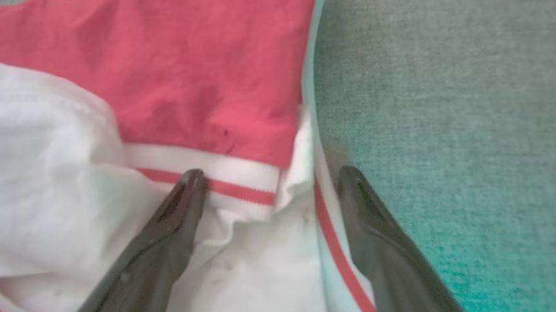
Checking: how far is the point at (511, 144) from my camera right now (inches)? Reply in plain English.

About 3.7 inches.

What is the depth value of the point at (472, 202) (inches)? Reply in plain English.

It's 3.6 inches away.

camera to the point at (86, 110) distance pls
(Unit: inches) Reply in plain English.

That's 3.5 inches.

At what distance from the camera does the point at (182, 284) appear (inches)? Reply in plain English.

It's roughly 3.6 inches from the lens.

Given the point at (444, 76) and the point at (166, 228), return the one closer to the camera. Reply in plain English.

Looks like the point at (166, 228).

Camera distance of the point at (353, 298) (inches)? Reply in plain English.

The point at (353, 298) sits about 3.4 inches away.

